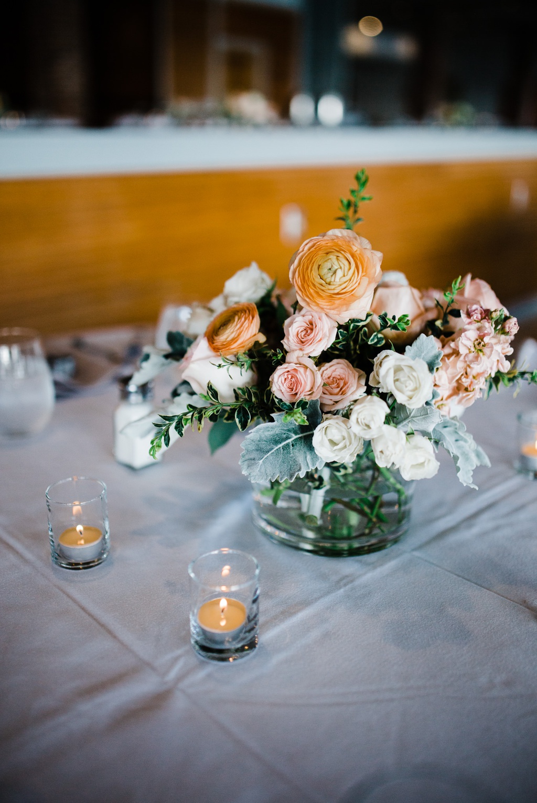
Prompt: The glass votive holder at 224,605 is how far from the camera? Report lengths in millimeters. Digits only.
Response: 751

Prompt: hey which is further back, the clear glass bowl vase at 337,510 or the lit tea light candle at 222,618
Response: clear glass bowl vase

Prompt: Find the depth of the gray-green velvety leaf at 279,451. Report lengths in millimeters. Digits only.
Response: 783

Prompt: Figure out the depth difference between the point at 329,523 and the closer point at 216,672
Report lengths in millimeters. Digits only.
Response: 132

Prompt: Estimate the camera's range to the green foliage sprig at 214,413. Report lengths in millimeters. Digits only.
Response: 828

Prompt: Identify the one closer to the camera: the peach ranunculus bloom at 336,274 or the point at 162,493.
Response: peach ranunculus bloom at 336,274

